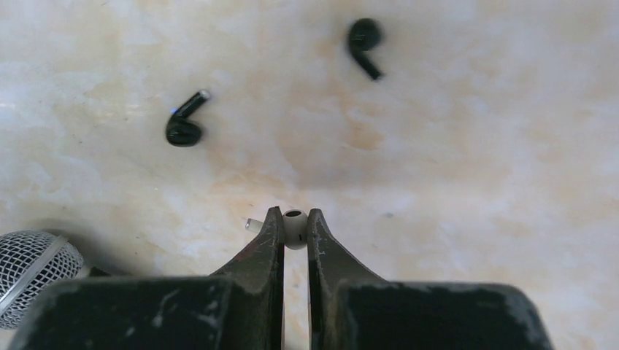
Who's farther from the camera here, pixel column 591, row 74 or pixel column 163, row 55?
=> pixel column 591, row 74
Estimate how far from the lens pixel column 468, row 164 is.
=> 19.4 cm
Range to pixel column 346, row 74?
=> 16.3 cm
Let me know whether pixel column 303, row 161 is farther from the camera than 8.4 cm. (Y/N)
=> Y
